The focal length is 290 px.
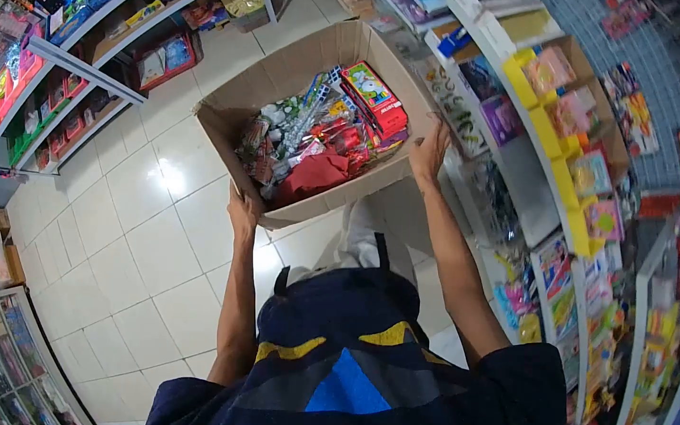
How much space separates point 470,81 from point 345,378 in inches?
39.82

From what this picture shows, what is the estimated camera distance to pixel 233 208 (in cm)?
56.3

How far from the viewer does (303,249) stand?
1358mm

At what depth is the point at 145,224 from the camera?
1346mm

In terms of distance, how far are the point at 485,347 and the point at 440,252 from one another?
203 mm

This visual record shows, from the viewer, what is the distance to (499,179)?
1.179m

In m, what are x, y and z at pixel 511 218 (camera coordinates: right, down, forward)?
(0.777, 0.028, 1.161)

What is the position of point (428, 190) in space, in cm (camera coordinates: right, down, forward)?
(16.6, -4.1, 53.4)

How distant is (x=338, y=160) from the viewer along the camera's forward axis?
779 mm

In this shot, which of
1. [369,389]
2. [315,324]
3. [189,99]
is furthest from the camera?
[189,99]

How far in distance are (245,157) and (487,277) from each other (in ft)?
4.228

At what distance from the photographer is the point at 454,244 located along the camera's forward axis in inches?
17.90

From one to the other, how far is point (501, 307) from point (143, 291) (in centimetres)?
190.4

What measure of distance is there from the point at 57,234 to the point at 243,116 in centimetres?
172.1

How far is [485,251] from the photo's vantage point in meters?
1.334

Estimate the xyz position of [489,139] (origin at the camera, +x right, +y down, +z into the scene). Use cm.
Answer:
(55.8, -26.3, 95.9)

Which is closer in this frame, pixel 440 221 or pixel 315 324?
pixel 315 324

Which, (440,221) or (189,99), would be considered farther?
(189,99)

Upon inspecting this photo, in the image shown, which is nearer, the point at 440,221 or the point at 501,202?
the point at 440,221

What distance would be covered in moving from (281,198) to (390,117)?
1.171 feet

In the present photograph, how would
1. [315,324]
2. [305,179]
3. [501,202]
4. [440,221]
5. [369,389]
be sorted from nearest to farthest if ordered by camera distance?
[369,389] → [315,324] → [440,221] → [305,179] → [501,202]

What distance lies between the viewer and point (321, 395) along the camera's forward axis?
9.11 inches

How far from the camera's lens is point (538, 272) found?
38.72 inches
